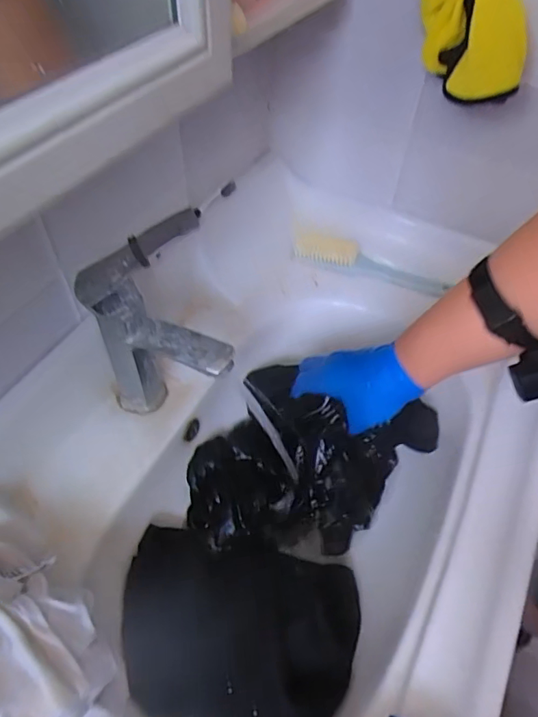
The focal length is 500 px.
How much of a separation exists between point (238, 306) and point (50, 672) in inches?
17.79

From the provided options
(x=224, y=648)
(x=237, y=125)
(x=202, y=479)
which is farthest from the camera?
(x=237, y=125)

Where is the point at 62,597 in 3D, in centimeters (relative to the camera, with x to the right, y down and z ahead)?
(-15.7, 18.2, 38.3)

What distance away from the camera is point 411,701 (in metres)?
0.40

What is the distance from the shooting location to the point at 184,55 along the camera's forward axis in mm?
311

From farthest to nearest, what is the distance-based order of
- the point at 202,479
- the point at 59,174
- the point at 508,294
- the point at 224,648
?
1. the point at 202,479
2. the point at 224,648
3. the point at 508,294
4. the point at 59,174

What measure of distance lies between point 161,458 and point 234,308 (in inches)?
8.80

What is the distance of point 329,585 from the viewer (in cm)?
53.8

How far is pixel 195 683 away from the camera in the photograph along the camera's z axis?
43.7 cm

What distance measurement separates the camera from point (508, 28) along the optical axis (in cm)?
48.7

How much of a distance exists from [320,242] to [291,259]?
5.3 cm

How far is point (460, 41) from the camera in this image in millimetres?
535

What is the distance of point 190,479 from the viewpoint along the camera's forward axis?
597mm

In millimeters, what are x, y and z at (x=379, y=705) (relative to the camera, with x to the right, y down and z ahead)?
(89, 280, 408)

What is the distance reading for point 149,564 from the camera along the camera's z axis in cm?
52.0

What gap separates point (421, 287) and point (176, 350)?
405 millimetres

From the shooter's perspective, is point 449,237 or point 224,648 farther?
point 449,237

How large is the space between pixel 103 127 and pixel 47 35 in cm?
47.1

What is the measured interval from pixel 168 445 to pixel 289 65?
0.51 metres

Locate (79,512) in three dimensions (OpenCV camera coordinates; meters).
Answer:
(-0.186, 0.151, 0.495)

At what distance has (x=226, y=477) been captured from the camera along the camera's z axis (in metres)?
0.59

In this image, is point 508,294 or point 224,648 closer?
point 508,294
